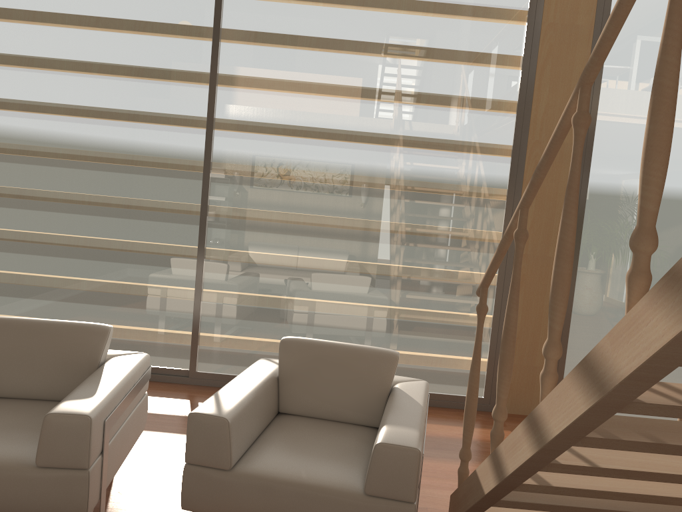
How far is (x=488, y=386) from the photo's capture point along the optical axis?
4281 mm

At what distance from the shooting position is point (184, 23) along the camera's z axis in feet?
13.4

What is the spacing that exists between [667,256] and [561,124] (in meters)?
3.01

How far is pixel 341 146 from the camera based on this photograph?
4132mm

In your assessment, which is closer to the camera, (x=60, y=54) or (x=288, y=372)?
(x=288, y=372)

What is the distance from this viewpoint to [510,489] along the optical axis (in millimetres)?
2011

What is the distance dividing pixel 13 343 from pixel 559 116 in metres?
3.60

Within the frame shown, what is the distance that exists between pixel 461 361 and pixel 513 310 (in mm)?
2279

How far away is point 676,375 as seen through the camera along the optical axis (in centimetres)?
428

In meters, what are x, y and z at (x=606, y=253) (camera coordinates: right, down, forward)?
(1.89, -0.02, 4.20)

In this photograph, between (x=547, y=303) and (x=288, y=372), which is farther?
(x=547, y=303)

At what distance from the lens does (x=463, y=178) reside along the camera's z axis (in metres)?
4.15

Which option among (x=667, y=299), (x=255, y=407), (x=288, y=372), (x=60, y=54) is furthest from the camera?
(x=60, y=54)

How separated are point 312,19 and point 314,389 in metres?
2.59

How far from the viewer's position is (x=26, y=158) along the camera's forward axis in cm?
417

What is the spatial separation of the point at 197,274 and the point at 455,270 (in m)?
1.84

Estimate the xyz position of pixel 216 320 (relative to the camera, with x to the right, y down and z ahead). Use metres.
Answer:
(-0.89, 0.46, 4.25)

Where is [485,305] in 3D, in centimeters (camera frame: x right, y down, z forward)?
(61, 21, 250)

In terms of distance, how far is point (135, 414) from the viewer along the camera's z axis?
275 centimetres

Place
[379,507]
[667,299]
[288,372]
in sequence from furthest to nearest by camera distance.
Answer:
[288,372] > [379,507] > [667,299]

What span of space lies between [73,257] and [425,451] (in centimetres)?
277

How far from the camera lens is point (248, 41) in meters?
4.07

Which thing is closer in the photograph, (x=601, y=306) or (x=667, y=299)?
(x=667, y=299)
